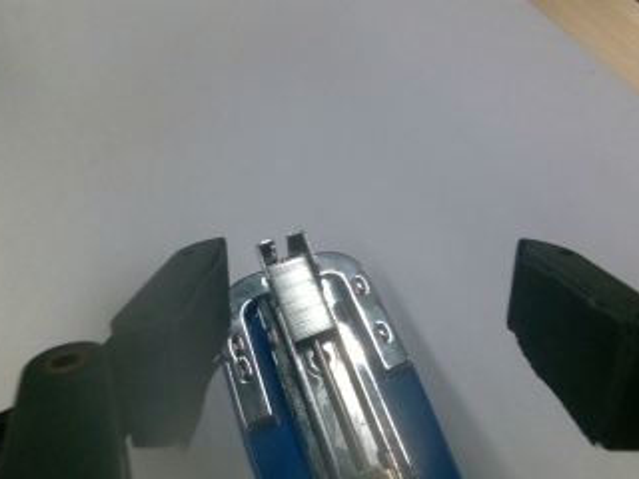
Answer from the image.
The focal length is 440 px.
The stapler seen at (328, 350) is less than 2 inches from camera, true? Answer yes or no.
no
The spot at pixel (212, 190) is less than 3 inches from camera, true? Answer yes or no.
no
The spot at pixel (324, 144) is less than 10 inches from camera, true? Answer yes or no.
yes
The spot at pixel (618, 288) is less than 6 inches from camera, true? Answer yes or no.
yes
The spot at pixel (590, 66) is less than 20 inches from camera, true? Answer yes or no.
yes
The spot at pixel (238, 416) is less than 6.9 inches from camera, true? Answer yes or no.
yes
